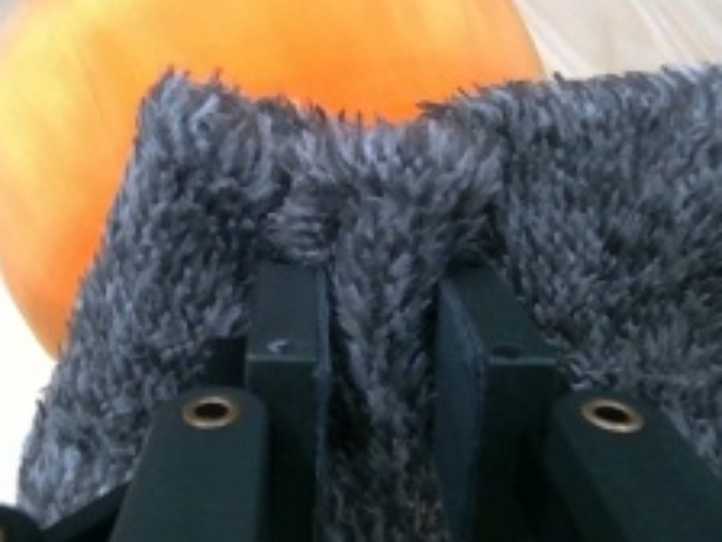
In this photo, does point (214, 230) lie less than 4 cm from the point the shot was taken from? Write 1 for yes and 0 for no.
0

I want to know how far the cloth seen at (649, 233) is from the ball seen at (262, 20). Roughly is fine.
8 cm.

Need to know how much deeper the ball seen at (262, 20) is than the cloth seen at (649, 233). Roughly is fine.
3 cm.

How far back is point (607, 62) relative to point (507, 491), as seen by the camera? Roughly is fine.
17 cm.

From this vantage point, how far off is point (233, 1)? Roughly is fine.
13 cm.

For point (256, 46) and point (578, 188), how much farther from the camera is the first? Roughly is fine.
3 cm.

